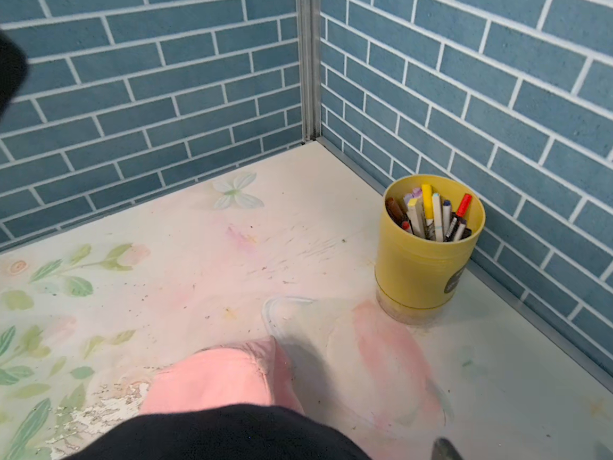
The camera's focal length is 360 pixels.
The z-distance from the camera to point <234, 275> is 554 mm.
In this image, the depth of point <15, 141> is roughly 592 mm.
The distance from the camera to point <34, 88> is 571 mm.
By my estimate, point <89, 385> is 442 mm from the camera.
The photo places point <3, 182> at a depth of 612 mm.
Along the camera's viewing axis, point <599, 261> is 396 mm out.
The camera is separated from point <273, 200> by 674 mm.
